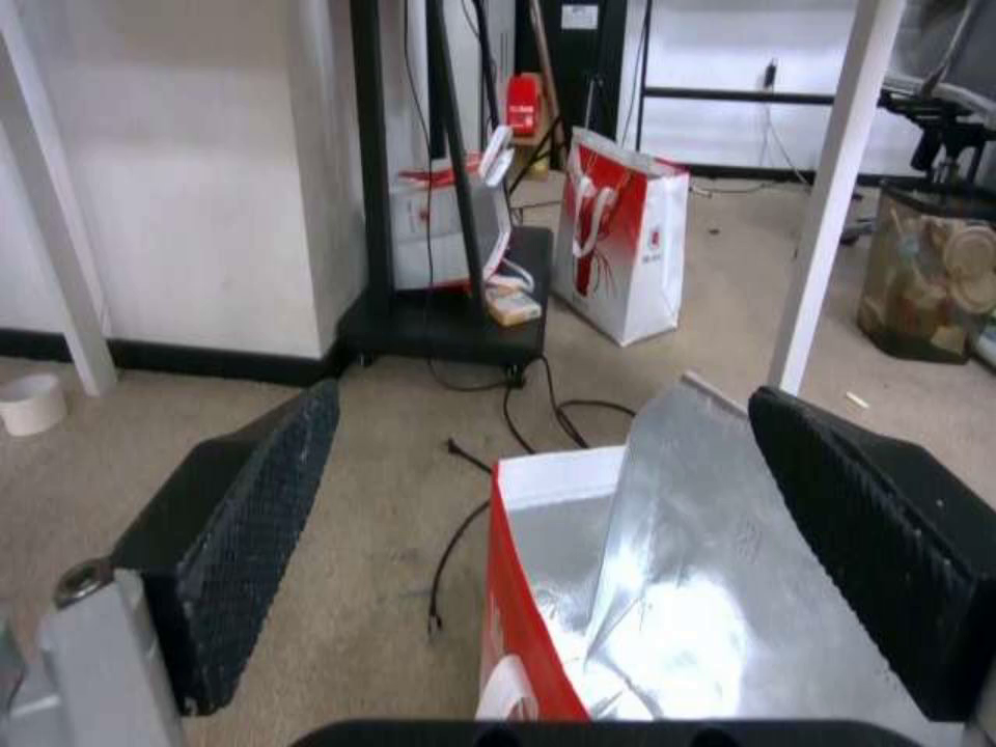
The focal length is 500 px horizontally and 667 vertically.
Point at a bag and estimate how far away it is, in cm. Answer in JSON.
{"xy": [620, 240], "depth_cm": 108.0}
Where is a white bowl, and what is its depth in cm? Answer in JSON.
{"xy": [32, 400], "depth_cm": 83.3}
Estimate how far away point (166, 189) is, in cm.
86.9
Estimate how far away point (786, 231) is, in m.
1.892
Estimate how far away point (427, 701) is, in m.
0.515
